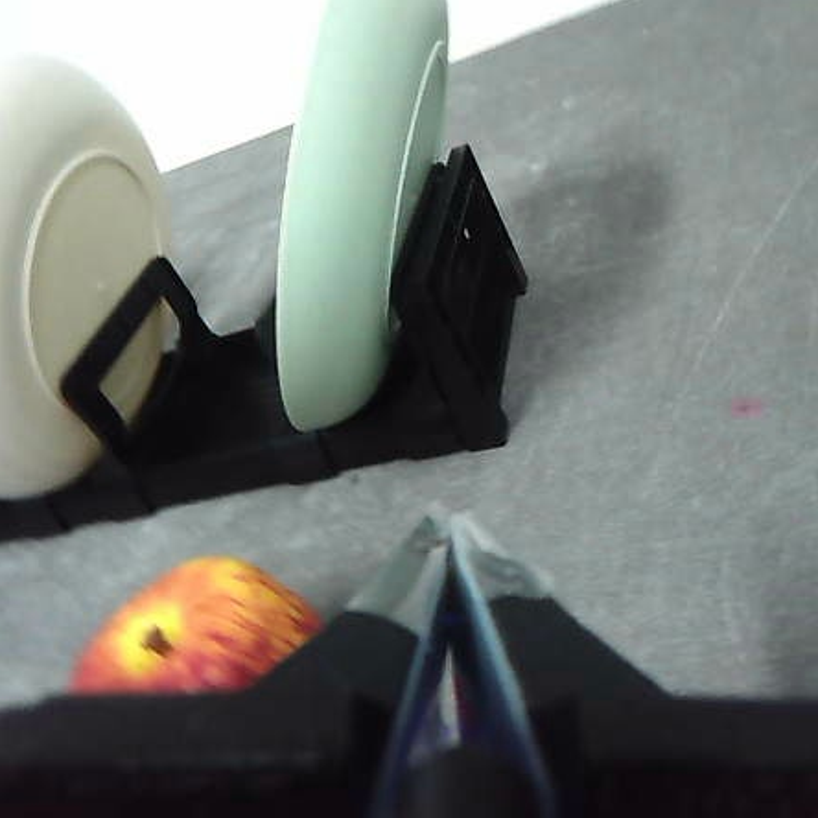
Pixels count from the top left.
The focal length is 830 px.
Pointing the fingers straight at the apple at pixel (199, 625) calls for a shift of 2.7 in to the left and 3.0 in down.
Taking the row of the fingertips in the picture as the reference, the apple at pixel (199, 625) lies below it.
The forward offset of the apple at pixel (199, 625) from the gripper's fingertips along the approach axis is 2.9 in.
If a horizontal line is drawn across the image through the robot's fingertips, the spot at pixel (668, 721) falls below it.
